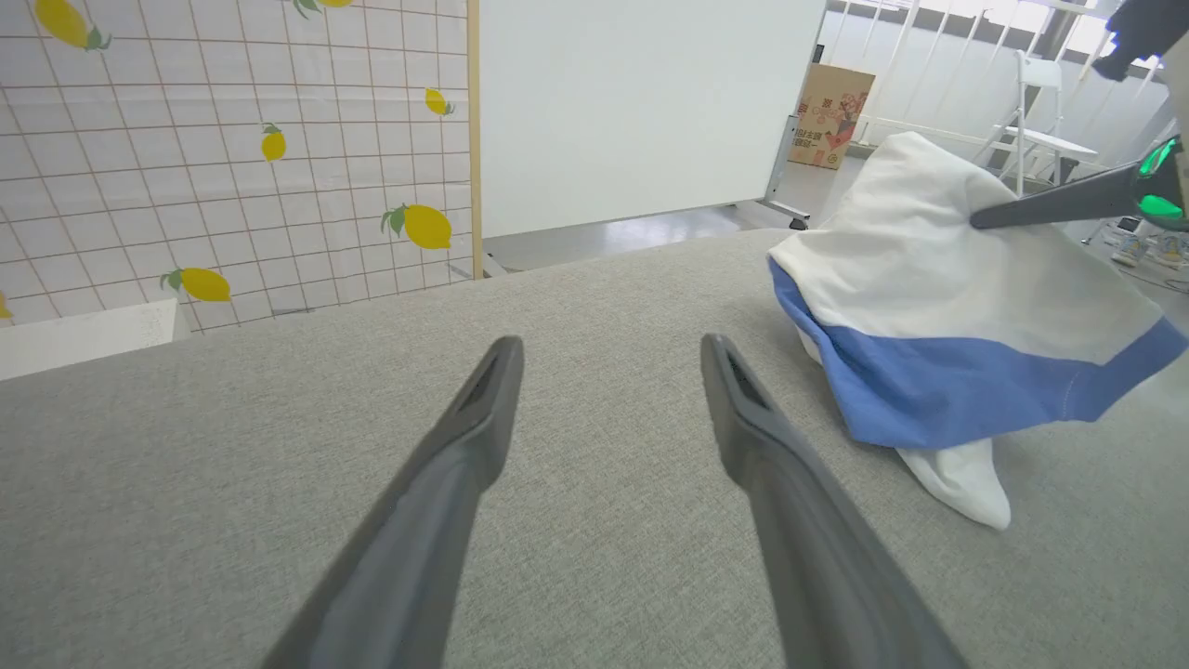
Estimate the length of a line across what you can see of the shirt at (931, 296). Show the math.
Real size ≈ 17.6 cm
Endpoints: (839, 202), (1055, 422)
Size in the image = sqrt((1055 - 839)^2 + (422 - 202)^2) = 308 px
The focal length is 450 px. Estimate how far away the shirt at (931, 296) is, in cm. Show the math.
Distance = focal length * real size / size in the image = 450 * 17.6 / 308 = 25.7 cm
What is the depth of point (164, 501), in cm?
17.6
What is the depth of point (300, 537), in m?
0.170
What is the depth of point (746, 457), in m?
0.079
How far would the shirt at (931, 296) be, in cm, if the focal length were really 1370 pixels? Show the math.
Distance = focal length * real size / size in the image = 1370 * 17.6 / 308 = 78.3 cm
